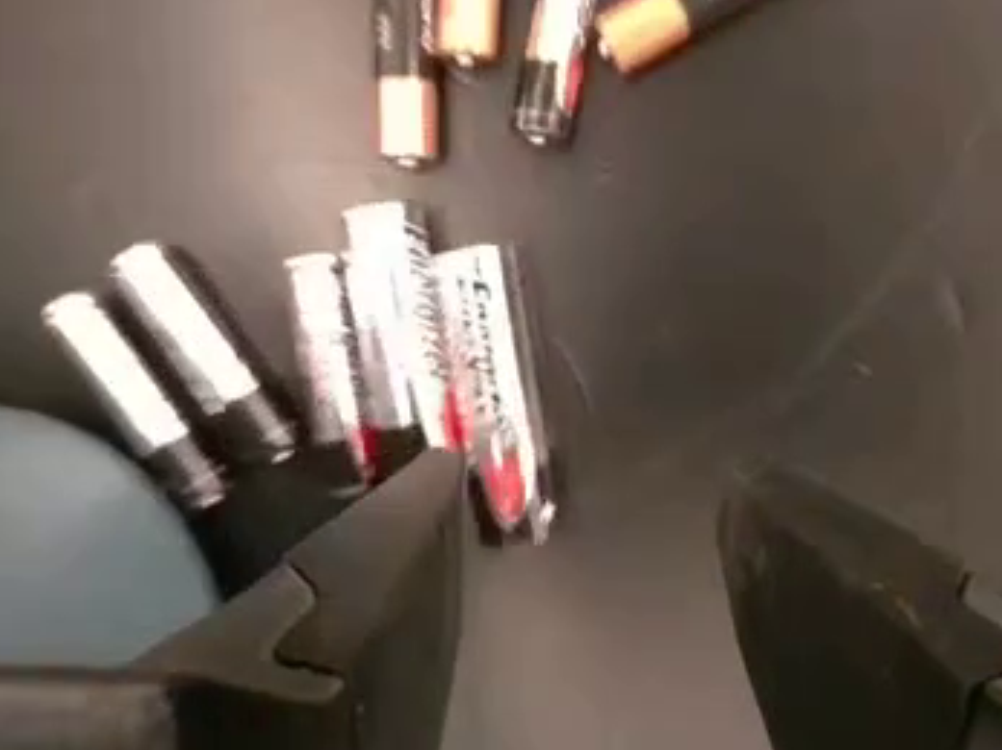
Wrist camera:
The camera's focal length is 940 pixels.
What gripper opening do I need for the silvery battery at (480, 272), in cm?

roughly 1.3 centimetres

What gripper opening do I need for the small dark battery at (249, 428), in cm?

roughly 1.3 centimetres

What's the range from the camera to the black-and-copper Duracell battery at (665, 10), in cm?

roughly 14.7 centimetres

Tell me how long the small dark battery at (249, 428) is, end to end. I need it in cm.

roughly 4.4 centimetres

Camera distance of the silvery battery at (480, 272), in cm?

roughly 15.4 centimetres

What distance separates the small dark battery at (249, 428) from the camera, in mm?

roughly 164 millimetres

